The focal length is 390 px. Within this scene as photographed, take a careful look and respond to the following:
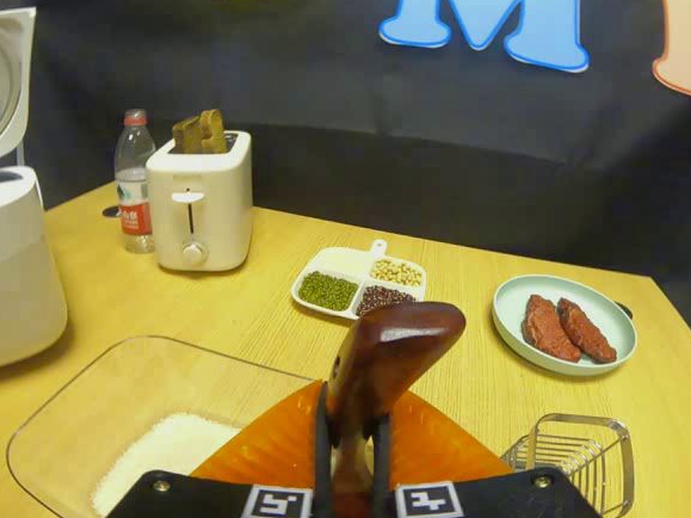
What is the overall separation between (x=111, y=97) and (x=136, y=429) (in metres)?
0.729

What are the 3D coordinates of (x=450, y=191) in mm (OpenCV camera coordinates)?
(182, -130, 638)

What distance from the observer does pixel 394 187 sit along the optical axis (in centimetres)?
65.7

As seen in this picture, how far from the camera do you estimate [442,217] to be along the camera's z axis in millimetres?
663

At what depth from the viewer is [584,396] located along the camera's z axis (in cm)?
33.0

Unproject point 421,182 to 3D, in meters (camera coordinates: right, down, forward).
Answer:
(0.132, -0.149, 0.641)

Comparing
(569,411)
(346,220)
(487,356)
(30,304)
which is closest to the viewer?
(30,304)

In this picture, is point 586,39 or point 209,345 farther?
point 586,39

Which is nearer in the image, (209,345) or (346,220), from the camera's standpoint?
(209,345)

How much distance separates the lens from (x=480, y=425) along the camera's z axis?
0.309 metres

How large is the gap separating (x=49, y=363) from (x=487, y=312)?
52.8 cm

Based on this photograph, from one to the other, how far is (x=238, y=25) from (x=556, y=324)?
0.732 metres

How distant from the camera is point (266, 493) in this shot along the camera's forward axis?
70 mm

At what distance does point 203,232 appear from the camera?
46.6 centimetres

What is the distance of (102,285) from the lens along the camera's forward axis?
44.4 cm

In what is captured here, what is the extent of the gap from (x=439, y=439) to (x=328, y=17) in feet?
2.214

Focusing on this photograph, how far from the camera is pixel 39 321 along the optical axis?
0.280 metres

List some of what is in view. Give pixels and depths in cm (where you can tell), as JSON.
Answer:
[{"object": "clear tray", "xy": [142, 424]}, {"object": "wire chopstick holder", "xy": [578, 460]}, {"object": "wooden spoon", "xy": [393, 352], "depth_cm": 8.7}]
